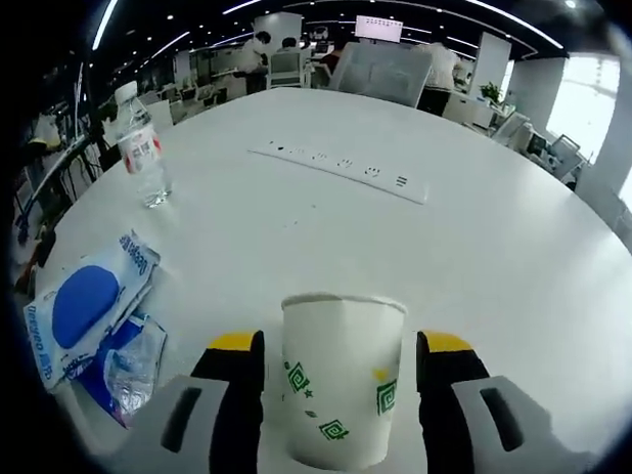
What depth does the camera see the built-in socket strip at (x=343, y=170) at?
The built-in socket strip at (x=343, y=170) sits 29.4cm from the camera.

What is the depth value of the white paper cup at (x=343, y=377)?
The white paper cup at (x=343, y=377) lies at roughly 7.3cm from the camera.

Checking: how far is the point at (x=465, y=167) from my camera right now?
Seen from the camera, the point at (x=465, y=167) lies at a depth of 33.6cm.

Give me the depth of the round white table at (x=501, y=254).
The depth of the round white table at (x=501, y=254) is 19.2cm.

